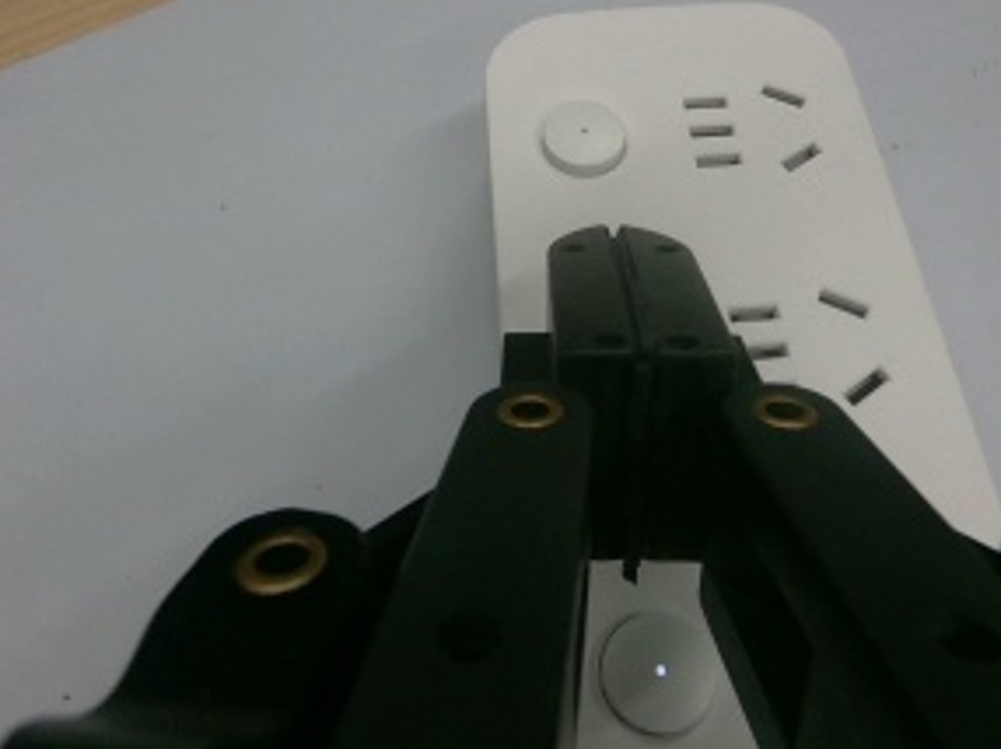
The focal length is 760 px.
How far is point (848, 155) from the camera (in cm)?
13.5
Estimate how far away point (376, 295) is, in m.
0.155
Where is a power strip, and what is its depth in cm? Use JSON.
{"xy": [680, 124], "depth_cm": 13.8}
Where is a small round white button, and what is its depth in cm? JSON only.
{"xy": [582, 134], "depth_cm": 13.6}
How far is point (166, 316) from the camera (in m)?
0.153
